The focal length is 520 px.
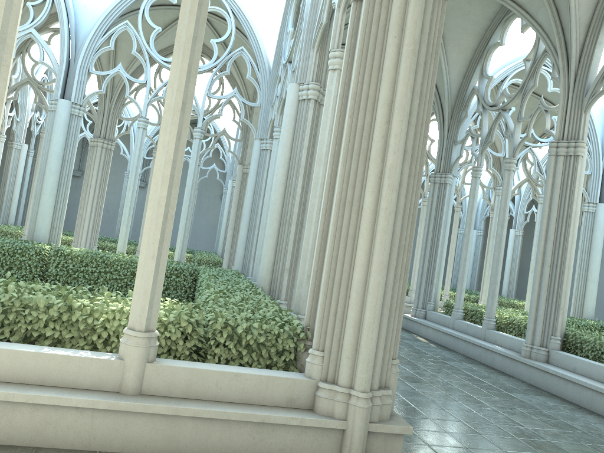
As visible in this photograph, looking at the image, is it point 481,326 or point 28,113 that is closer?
point 481,326

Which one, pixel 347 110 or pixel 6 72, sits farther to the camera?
pixel 347 110

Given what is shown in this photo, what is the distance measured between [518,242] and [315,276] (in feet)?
71.3

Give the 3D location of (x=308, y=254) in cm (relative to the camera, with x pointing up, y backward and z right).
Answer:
(-34, -629, 8)

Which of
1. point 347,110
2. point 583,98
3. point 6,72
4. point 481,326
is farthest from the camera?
point 481,326

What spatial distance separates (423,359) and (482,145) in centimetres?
529

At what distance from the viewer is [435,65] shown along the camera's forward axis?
14.2 ft

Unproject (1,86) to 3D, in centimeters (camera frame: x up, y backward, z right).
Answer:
(98, -367, -211)

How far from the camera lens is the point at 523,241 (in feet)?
99.9

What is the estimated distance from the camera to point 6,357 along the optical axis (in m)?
3.59

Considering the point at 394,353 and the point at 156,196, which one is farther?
the point at 394,353

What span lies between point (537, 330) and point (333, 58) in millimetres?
5668

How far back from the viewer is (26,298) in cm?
404

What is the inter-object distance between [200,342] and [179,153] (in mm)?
1605

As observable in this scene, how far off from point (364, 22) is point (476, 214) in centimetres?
2559

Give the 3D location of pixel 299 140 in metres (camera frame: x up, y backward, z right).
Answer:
(1.28, -7.80, -0.03)

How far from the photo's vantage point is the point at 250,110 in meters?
16.8

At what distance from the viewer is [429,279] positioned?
13.2 metres

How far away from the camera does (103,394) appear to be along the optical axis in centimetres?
364

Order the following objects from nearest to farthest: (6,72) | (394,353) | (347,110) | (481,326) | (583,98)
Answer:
(6,72) → (394,353) → (347,110) → (583,98) → (481,326)

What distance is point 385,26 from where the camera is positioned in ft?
13.7

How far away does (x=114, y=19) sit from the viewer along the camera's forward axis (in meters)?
11.9

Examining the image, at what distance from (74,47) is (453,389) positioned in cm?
1061
